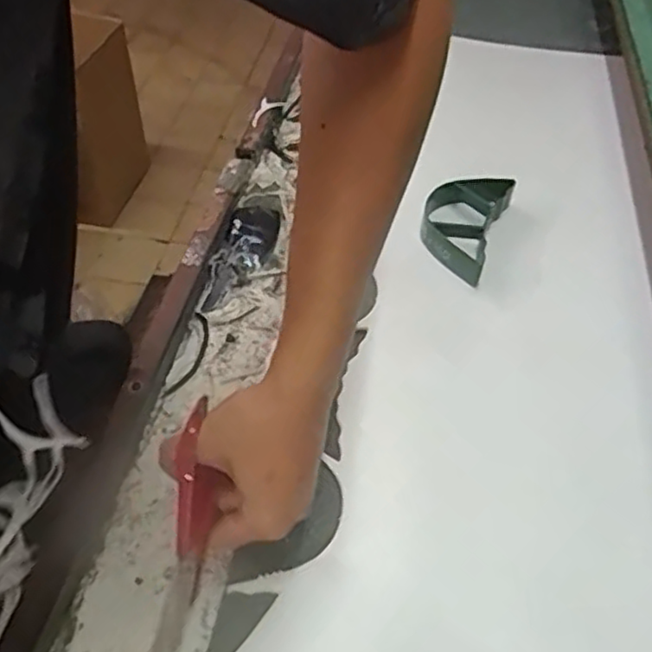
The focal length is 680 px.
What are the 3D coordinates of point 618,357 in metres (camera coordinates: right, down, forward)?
(0.260, 0.028, 0.607)

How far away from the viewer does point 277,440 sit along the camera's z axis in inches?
15.48

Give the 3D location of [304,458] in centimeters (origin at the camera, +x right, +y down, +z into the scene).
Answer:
(-1.2, 7.7, 39.8)

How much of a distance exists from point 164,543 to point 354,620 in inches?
6.05

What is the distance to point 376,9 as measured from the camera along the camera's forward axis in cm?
28.6

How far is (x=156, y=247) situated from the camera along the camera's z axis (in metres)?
2.28

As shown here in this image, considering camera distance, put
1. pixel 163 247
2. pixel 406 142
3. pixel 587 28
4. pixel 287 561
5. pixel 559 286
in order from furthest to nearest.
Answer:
pixel 163 247 → pixel 587 28 → pixel 559 286 → pixel 287 561 → pixel 406 142

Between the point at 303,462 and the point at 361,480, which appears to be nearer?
the point at 303,462

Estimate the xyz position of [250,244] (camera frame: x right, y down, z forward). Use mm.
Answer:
(-80, -87, 725)

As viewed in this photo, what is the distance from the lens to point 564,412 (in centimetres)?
57.3

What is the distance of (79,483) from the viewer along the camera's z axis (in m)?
0.54

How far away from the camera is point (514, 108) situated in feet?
3.12

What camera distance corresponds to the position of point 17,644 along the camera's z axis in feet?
1.50

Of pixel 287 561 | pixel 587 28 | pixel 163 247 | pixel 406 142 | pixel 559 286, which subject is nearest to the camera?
pixel 406 142

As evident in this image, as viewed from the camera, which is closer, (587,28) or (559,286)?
(559,286)

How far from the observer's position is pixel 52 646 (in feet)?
1.50

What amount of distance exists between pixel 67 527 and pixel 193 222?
6.413 ft

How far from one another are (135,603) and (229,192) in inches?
17.49

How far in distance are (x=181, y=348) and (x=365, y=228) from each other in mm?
318

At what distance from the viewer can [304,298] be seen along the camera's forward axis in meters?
0.39

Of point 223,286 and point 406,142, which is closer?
point 406,142

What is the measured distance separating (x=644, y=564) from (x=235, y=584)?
286 millimetres

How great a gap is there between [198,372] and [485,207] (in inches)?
13.53
